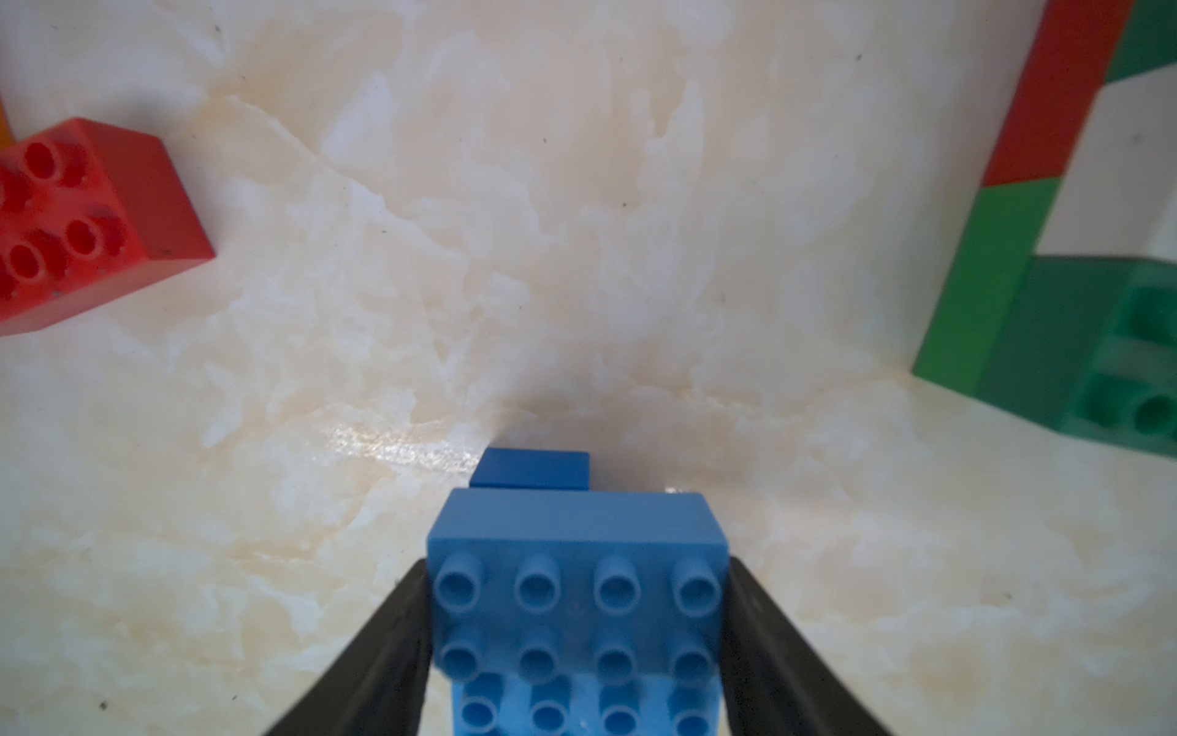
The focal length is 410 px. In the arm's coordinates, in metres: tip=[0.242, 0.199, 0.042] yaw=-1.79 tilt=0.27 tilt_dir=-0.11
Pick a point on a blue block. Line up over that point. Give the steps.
Blue block: pixel (578, 584)
Going straight down, the gripper lands at: (578, 591)
Error right in the picture: about 0.000 m
Error up in the picture: about 0.012 m
Picture right, in the arm's axes = (cos(yaw), sin(yaw)) = (cos(-1.79), sin(-1.79)) = (-0.217, -0.976)
Picture up, in the arm's axes = (-sin(yaw), cos(yaw)) = (0.976, -0.217)
Move = error right * picture right + error up * picture up = 0.000 * (-0.217, -0.976) + 0.012 * (0.976, -0.217) = (0.012, -0.003) m
Goal = tip + move = (0.242, 0.199) + (0.012, -0.003) = (0.254, 0.196) m
Length of the move = sqrt(0.012^2 + (-0.003)^2) = 0.012 m
Already lined up (within 0.02 m)? 0.012 < 0.02, so yes
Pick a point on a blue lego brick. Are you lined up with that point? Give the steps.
Blue lego brick: pixel (509, 468)
Going straight down, the gripper lands at: (578, 591)
Error right in the picture: about -0.020 m
Error up in the picture: about 0.019 m
Picture right, in the arm's axes = (cos(yaw), sin(yaw)) = (cos(-1.79), sin(-1.79)) = (-0.217, -0.976)
Picture up, in the arm's axes = (-sin(yaw), cos(yaw)) = (0.976, -0.217)
Move = error right * picture right + error up * picture up = -0.020 * (-0.217, -0.976) + 0.019 * (0.976, -0.217) = (0.023, 0.015) m
Goal = tip + move = (0.242, 0.199) + (0.023, 0.015) = (0.265, 0.214) m
Length of the move = sqrt(0.023^2 + 0.015^2) = 0.027 m
Lined up (within 0.02 m)? 0.027 >= 0.02, so no
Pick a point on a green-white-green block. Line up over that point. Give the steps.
Green-white-green block: pixel (1011, 208)
Going straight down, the gripper lands at: (578, 591)
Error right in the picture: about 0.101 m
Error up in the picture: about 0.082 m
Picture right, in the arm's axes = (cos(yaw), sin(yaw)) = (cos(-1.79), sin(-1.79)) = (-0.217, -0.976)
Picture up, in the arm's axes = (-sin(yaw), cos(yaw)) = (0.976, -0.217)
Move = error right * picture right + error up * picture up = 0.101 * (-0.217, -0.976) + 0.082 * (0.976, -0.217) = (0.058, -0.116) m
Goal = tip + move = (0.242, 0.199) + (0.058, -0.116) = (0.300, 0.083) m
Length of the move = sqrt(0.058^2 + (-0.116)^2) = 0.130 m
Already lined up (within 0.02 m)? 0.130 >= 0.02, so no
